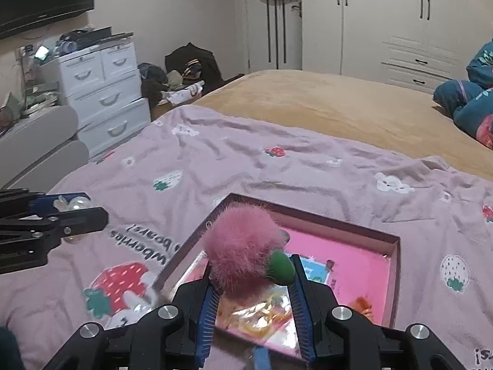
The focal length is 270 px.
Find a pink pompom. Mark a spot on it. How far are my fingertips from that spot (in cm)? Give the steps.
Where the fingertips would meet: pixel (256, 270), depth ~ 12.9 cm
Pink pompom: pixel (241, 241), depth ~ 10.2 cm
Ahead = object depth - fingertip depth = 10.2 - 12.9 = -2.7 cm
Right of the fingertips ~ -0.6 cm
Down from the fingertips ~ -1.9 cm
Straight-line distance = sqrt(ahead**2 + right**2 + down**2) = sqrt((-2.7)**2 + (-0.6)**2 + (-1.9)**2) = 3.4 cm
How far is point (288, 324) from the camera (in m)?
0.310
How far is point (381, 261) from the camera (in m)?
0.379
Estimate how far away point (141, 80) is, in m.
1.500
